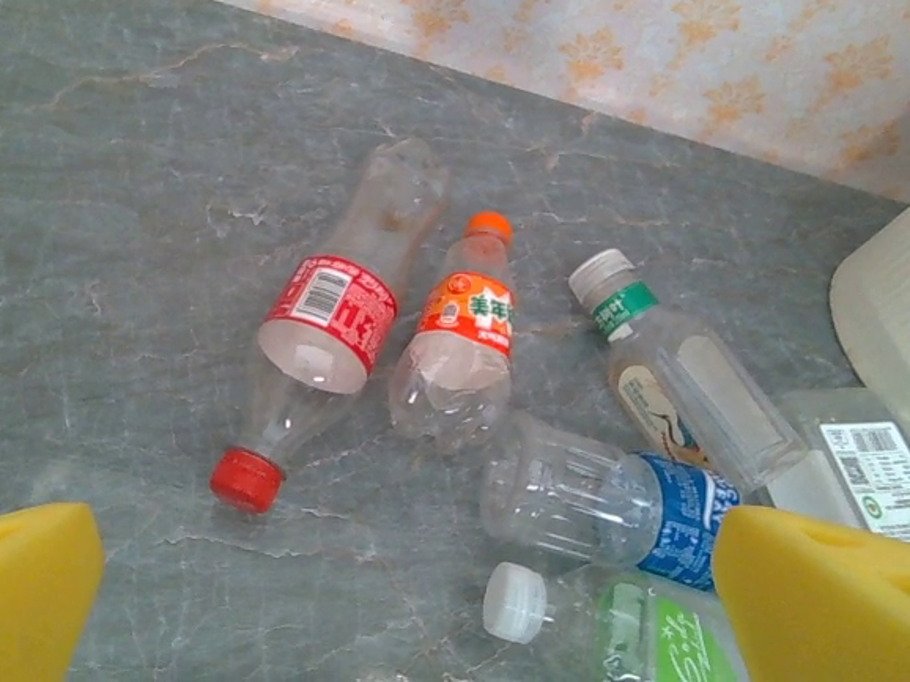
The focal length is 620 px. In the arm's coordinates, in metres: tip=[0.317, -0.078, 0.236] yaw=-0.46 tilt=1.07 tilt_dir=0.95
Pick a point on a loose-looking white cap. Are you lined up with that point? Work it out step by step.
Loose-looking white cap: pixel (517, 588)
Spot straight below the gripper: (268, 656)
Error right in the image ≈ 0.103 m
Error up in the image ≈ 0.026 m
Image right, in the arm's axes = (cos(yaw), sin(yaw)) = (cos(-0.46), sin(-0.46)) = (0.896, -0.444)
Image up, in the arm's axes = (-sin(yaw), cos(yaw)) = (0.444, 0.896)
Move = error right × image right + error up × image up = 0.103 × (0.896, -0.444) + 0.026 × (0.444, 0.896) = (0.104, -0.022) m
Goal = tip + move = (0.317, -0.078) + (0.104, -0.022) = (0.421, -0.100) m
Length of the move = √(0.104² + (-0.022)²) = 0.106 m
Lined up (within 0.02 m)? 0.106 ≥ 0.02, so no
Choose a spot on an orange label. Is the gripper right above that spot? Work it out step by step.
Orange label: pixel (471, 304)
Spot straight below the gripper: (268, 656)
Error right in the image ≈ 0.083 m
Error up in the image ≈ 0.163 m
Image right, in the arm's axes = (cos(yaw), sin(yaw)) = (cos(-0.46), sin(-0.46)) = (0.896, -0.444)
Image up, in the arm's axes = (-sin(yaw), cos(yaw)) = (0.444, 0.896)
Move = error right × image right + error up × image up = 0.083 × (0.896, -0.444) + 0.163 × (0.444, 0.896) = (0.147, 0.109) m
Goal = tip + move = (0.317, -0.078) + (0.147, 0.109) = (0.464, 0.031) m
Length of the move = √(0.147² + 0.109²) = 0.183 m
Lined up (within 0.02 m)? 0.183 ≥ 0.02, so no
